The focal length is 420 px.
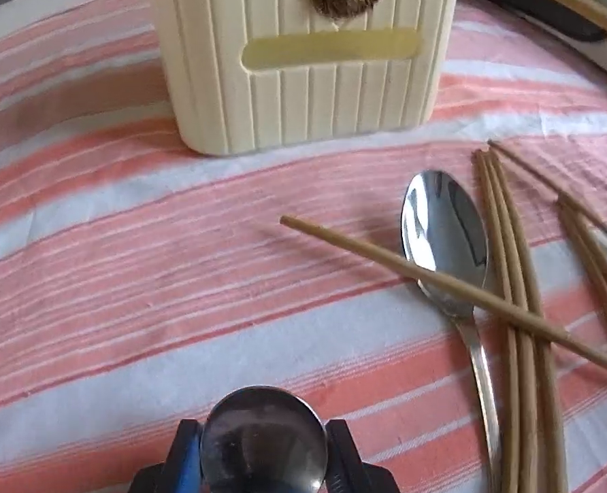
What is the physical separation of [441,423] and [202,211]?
138 millimetres

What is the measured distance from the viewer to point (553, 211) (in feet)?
0.70

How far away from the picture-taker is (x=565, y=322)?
16.4cm

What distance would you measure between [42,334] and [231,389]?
85 mm

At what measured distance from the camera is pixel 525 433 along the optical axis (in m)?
0.13

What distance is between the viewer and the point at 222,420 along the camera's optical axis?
0.10 metres

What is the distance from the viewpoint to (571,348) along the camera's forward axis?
0.15 meters

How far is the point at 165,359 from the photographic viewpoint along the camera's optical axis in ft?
0.47

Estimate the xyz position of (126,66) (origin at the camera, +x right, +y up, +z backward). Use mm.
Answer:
(-141, 158, -308)

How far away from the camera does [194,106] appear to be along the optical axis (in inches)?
7.94

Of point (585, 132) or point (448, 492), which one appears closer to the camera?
point (448, 492)

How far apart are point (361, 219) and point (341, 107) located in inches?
2.79

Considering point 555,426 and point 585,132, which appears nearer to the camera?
point 555,426

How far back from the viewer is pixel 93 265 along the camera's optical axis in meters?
0.17

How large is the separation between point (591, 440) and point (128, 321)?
0.640 feet

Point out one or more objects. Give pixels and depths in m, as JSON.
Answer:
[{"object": "steel spoon", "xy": [262, 454], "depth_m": 0.090}, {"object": "cream utensil holder", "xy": [304, 38], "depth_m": 0.185}]

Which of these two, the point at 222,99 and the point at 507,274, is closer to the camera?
the point at 507,274

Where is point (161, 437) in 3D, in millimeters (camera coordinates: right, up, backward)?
(-47, -63, -124)
